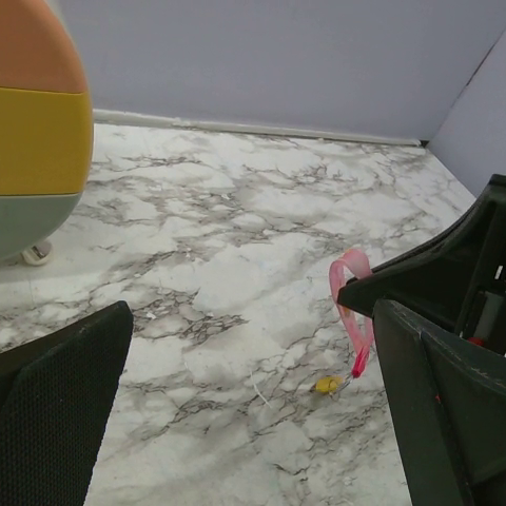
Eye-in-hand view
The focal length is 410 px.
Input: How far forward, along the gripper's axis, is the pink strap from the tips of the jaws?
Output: About 92 mm
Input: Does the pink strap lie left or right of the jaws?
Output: Right
